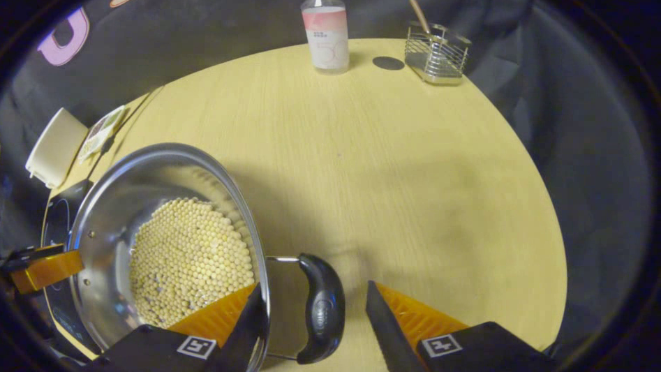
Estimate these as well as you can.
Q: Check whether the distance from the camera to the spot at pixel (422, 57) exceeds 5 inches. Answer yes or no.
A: yes
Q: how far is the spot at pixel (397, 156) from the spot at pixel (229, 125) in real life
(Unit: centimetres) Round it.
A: ~23 centimetres
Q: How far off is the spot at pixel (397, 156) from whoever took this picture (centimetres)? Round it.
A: ~24 centimetres
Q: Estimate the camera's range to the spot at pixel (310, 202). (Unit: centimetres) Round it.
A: ~22 centimetres
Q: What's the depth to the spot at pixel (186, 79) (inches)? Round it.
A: ~15 inches
